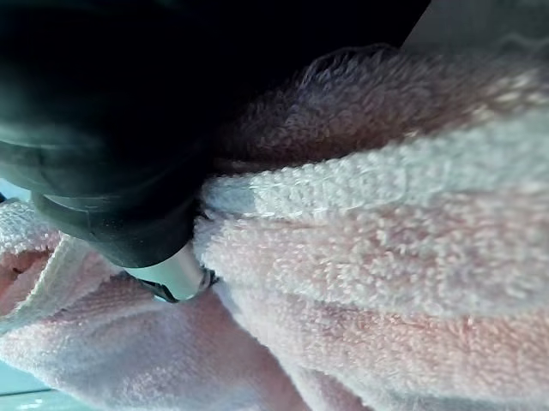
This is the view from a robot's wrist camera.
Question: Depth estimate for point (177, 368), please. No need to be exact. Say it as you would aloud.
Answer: One hundred seven millimetres

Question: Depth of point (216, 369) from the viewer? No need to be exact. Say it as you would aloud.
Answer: One hundred thirteen millimetres

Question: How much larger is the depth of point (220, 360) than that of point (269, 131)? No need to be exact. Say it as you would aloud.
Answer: Fifty millimetres

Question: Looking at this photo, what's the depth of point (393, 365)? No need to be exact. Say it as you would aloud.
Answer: Sixty-six millimetres

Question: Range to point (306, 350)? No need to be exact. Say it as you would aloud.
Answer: Seventy-six millimetres

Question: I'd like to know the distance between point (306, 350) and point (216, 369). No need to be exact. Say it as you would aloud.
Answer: Fifty-seven millimetres

